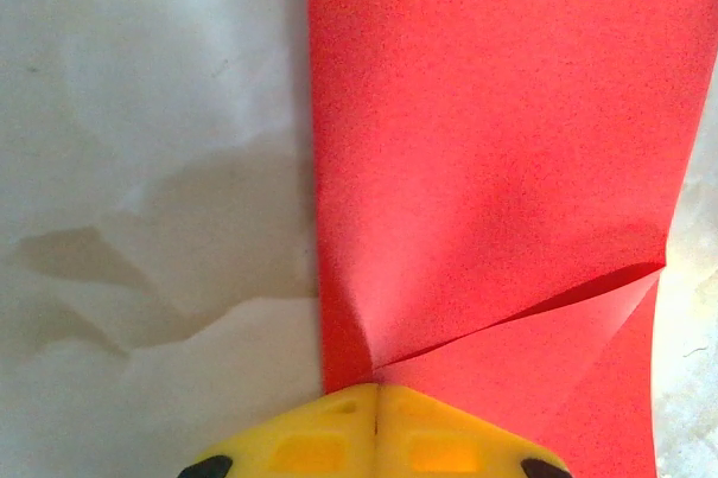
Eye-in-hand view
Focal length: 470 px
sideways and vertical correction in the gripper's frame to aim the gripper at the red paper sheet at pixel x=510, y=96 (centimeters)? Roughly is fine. Right by 2 centimeters, then up by 6 centimeters
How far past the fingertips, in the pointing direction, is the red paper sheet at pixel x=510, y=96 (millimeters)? 15 millimeters
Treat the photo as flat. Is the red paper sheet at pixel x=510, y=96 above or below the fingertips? Above
